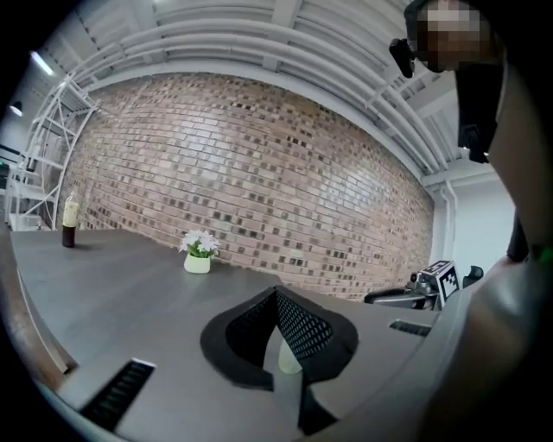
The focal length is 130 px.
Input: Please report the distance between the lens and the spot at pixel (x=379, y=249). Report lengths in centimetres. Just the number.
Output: 113.5
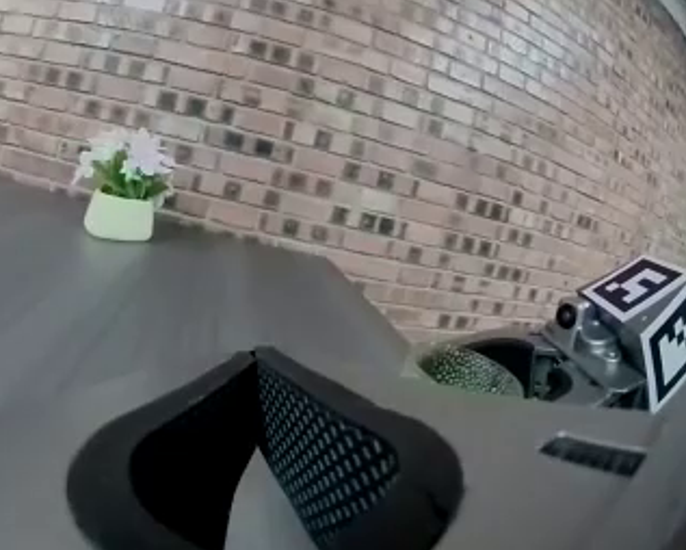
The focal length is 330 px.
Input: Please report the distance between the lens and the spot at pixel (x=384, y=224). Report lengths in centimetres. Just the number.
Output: 91.5
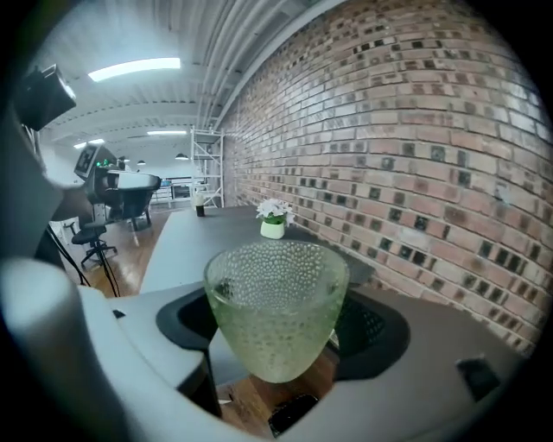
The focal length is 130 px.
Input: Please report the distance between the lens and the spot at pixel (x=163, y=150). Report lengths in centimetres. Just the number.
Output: 342.7
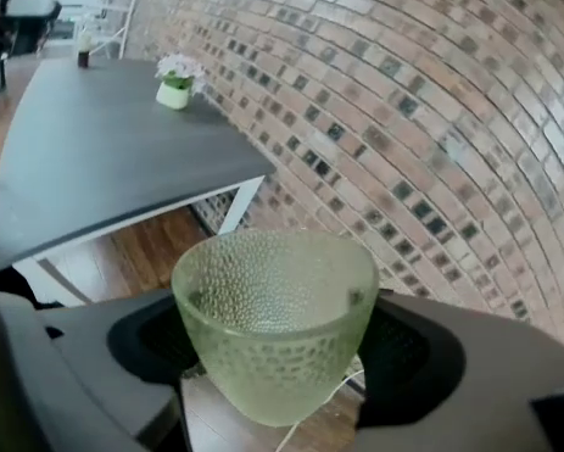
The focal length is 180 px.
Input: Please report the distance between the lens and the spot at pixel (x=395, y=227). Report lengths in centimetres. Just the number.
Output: 52.0
